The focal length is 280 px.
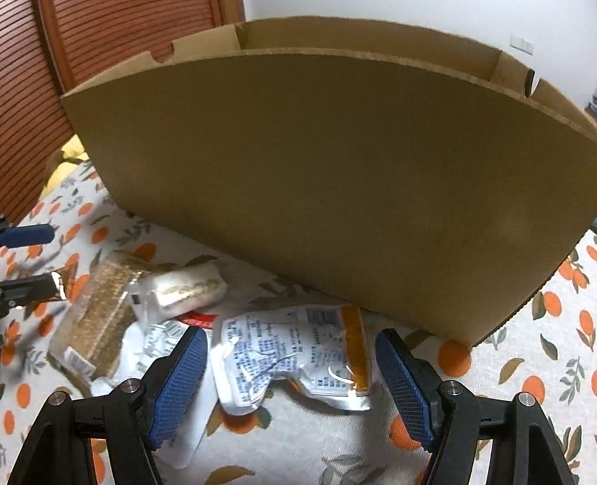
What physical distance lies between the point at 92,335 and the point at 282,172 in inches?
5.22

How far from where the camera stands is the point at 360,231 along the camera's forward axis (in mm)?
100

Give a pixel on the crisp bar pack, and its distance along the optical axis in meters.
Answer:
(95, 319), 0.123 meters

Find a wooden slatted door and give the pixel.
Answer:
(118, 16)

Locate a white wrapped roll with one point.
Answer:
(188, 294)

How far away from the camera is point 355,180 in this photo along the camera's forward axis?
0.274 feet

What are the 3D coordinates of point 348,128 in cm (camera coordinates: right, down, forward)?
(1.4, -3.1, 7.1)

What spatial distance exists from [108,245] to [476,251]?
242 mm

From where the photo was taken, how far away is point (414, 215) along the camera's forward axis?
8.2 cm

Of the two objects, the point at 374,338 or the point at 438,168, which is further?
the point at 374,338

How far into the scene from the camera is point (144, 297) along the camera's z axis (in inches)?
5.12

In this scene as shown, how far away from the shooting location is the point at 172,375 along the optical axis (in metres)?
0.08

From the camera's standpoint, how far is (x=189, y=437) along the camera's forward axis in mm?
101

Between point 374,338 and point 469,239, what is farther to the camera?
point 374,338

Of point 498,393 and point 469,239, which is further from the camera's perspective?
point 498,393

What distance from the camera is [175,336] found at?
0.12 m

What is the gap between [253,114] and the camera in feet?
0.27

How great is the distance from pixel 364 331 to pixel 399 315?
0.02 meters

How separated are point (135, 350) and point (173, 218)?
91mm

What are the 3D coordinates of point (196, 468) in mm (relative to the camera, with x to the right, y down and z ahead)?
(-47, 104, 91)
